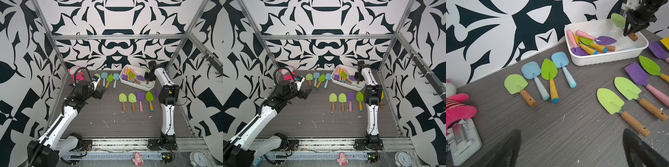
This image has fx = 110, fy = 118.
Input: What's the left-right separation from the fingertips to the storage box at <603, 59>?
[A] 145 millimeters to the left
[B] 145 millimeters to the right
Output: [B]
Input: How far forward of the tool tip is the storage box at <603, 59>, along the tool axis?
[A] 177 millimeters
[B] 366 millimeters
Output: [B]
